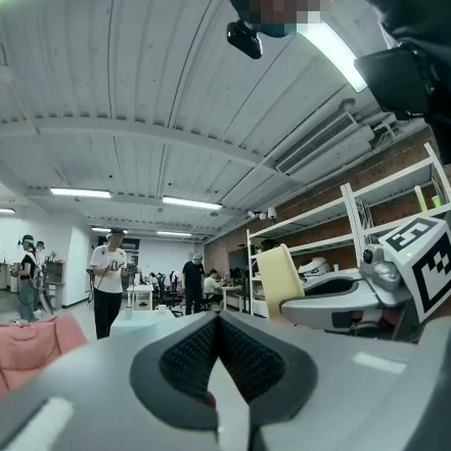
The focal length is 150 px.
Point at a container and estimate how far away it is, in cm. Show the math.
Location: (278, 278)
Endpoints: (262, 287), (299, 278)
Size in the image = √((299 - 262)² + (287 - 278)²) = 38 px
Physical size ≈ 4.9 cm
Depth = focal length · physical size / size in the image = 150 · 4.9 / 38 = 19.3 cm
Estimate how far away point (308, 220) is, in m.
2.263
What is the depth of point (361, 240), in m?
1.284
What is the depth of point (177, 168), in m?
2.624
